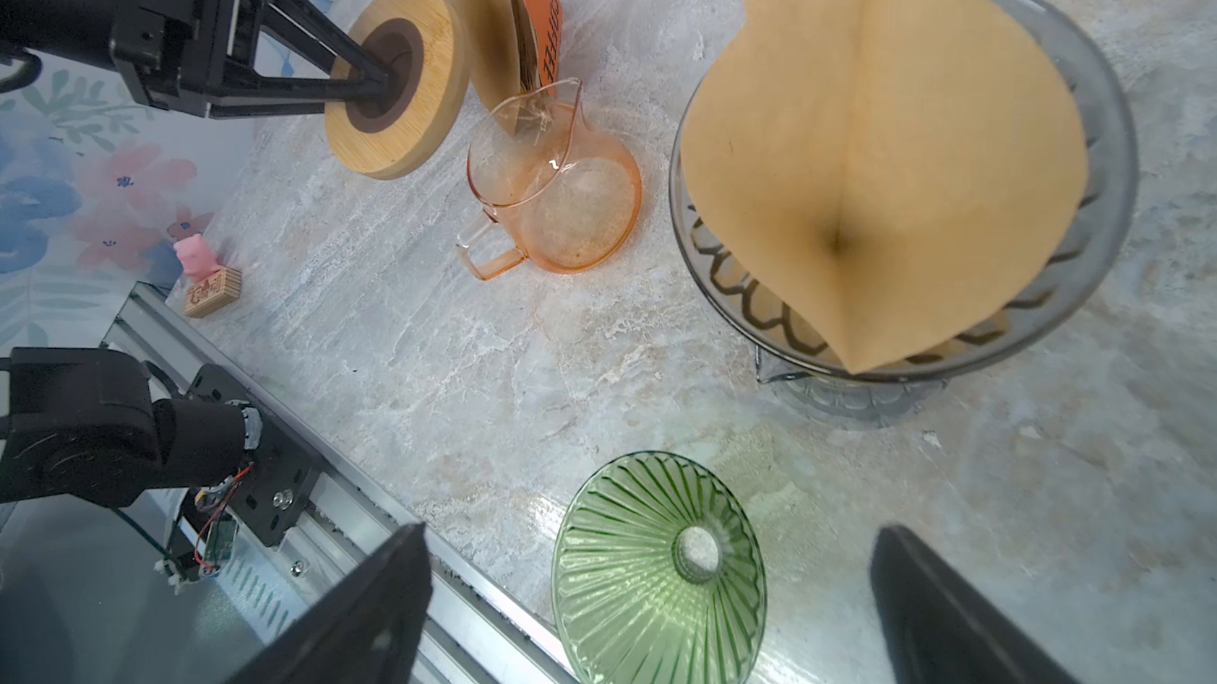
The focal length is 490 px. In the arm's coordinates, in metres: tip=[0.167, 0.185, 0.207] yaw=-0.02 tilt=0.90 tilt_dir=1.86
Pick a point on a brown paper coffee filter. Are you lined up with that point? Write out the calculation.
Brown paper coffee filter: at (884, 141)
Where the gripper would land, going straight down: (777, 503)
Error right in the picture ≈ 0.063 m
Error up in the picture ≈ 0.107 m
Picture right, in the arm's axes = (cos(yaw), sin(yaw)) = (cos(-0.02), sin(-0.02)) = (1.000, -0.020)
Picture up, in the arm's axes = (-sin(yaw), cos(yaw)) = (0.020, 1.000)
Move = error right × picture right + error up × picture up = 0.063 × (1.000, -0.020) + 0.107 × (0.020, 1.000) = (0.065, 0.106) m
Goal = tip + move = (0.167, 0.185) + (0.065, 0.106) = (0.232, 0.291) m
Distance to move = √(0.065² + 0.106²) = 0.124 m
Lined up (within 0.02 m)? 0.124 ≥ 0.02, so no
